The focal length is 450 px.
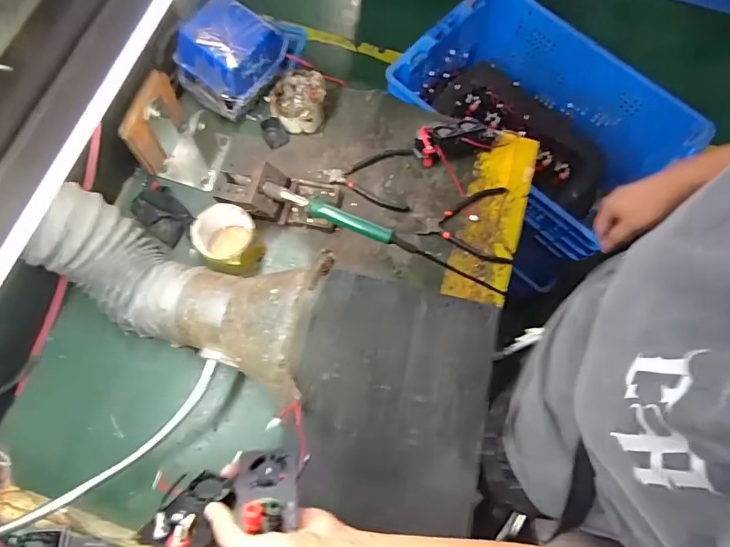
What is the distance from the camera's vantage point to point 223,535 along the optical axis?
0.373 metres

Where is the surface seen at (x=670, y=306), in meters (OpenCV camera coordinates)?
(0.180, 0.020, 0.272)

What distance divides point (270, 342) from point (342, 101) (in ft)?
1.492

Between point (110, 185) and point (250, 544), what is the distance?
0.557m

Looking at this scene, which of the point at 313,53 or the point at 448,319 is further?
the point at 313,53

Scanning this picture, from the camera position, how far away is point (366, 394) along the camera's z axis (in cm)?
62.1

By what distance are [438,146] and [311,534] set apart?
554mm

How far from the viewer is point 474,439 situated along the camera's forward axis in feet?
1.970

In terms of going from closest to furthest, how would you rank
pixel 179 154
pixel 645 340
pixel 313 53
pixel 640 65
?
pixel 645 340 < pixel 179 154 < pixel 313 53 < pixel 640 65

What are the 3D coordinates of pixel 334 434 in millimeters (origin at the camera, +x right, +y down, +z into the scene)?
(-41, 215, 597)

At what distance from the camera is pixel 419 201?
2.367 ft

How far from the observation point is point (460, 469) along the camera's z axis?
0.581 m

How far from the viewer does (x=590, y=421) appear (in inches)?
12.26

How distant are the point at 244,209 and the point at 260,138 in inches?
6.73

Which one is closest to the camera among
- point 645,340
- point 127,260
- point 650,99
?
point 645,340

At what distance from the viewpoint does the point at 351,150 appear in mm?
743

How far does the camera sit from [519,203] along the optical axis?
2.382 feet

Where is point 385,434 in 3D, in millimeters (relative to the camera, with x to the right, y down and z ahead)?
(27, 217, 603)

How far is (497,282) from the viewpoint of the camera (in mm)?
689

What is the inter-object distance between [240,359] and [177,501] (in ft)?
0.534

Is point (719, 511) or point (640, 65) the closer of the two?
point (719, 511)

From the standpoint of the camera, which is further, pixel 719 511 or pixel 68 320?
pixel 68 320

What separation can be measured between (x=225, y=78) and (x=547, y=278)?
33.91 inches
